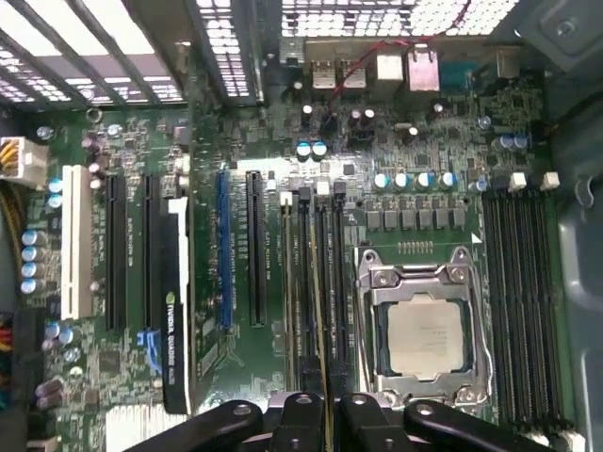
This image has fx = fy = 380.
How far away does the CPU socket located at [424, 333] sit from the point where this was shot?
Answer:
214 mm.
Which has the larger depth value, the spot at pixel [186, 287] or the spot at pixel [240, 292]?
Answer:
The spot at pixel [240, 292].
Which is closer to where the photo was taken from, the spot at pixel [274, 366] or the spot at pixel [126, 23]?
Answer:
The spot at pixel [126, 23].
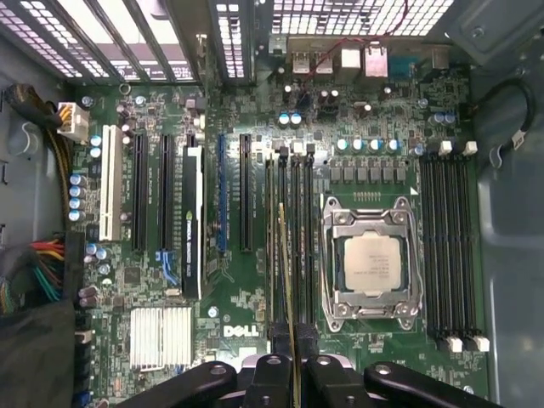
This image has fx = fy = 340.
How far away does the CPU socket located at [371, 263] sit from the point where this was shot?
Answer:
255 mm.
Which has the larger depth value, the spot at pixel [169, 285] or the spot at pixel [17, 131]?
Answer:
The spot at pixel [169, 285].
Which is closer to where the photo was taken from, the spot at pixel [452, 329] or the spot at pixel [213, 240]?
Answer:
The spot at pixel [213, 240].
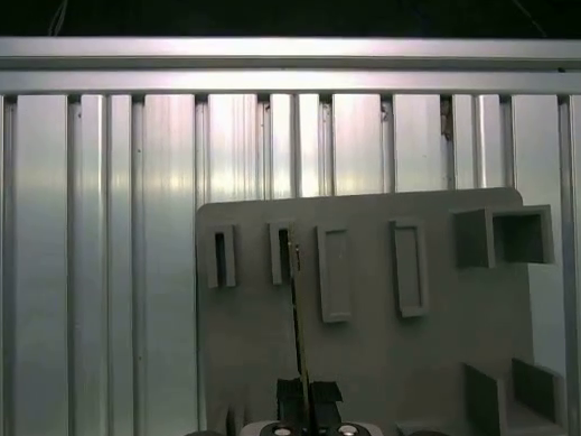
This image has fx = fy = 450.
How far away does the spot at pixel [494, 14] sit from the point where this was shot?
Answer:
1184 mm.
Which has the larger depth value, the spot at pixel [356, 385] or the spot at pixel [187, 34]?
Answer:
The spot at pixel [187, 34].
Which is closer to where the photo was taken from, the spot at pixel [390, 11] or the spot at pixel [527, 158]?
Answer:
The spot at pixel [527, 158].
